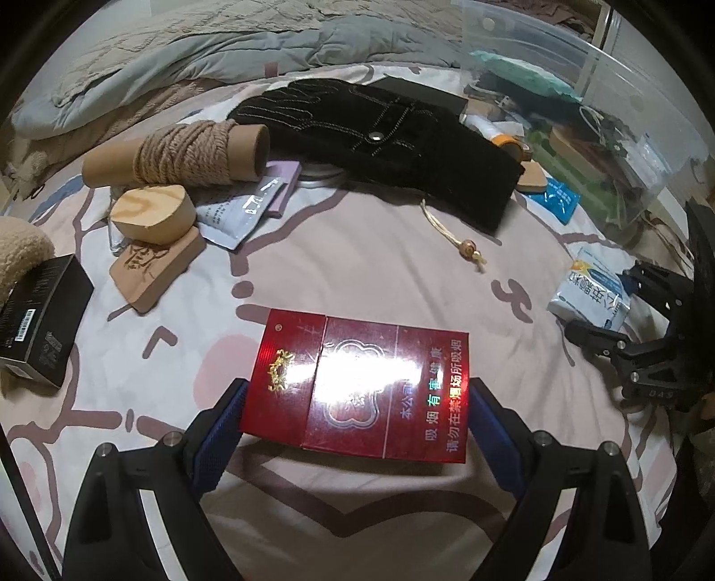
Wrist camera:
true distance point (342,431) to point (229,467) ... 6.6 centimetres
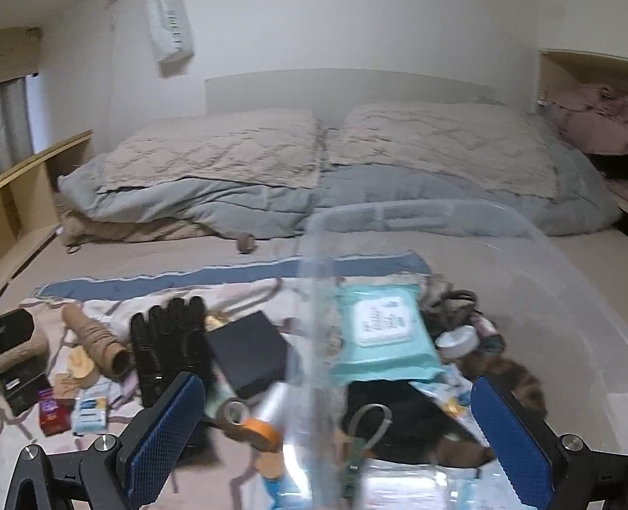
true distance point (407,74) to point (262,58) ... 54.2 centimetres
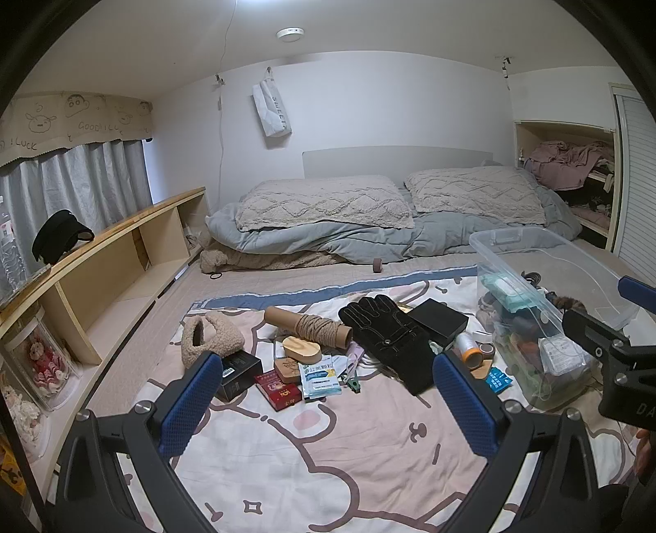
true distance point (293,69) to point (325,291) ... 114.3 centimetres
